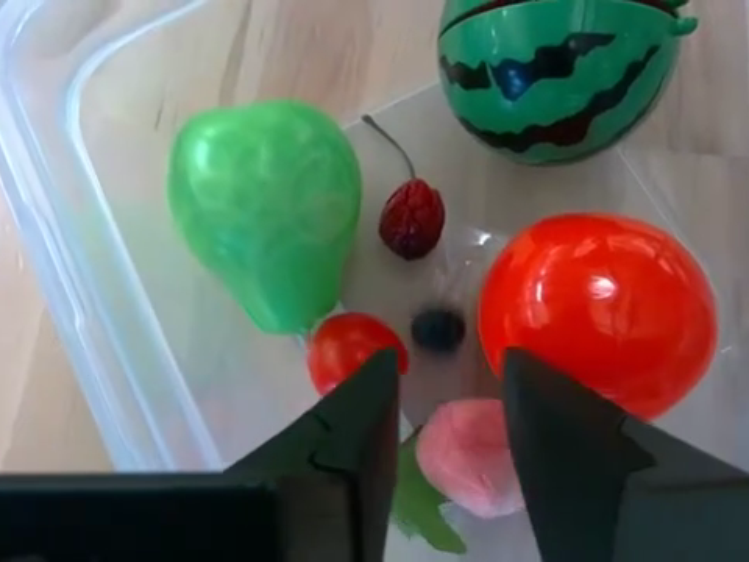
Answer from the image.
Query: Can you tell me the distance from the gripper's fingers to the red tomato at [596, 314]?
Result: 3.2 centimeters
